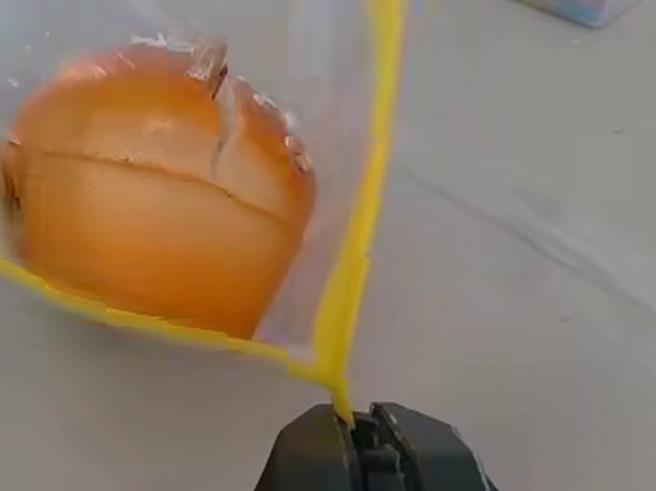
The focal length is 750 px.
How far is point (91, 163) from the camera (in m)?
0.13
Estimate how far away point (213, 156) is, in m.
0.13
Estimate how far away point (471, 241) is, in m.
0.23
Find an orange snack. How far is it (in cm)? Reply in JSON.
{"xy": [156, 186], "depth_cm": 13.2}
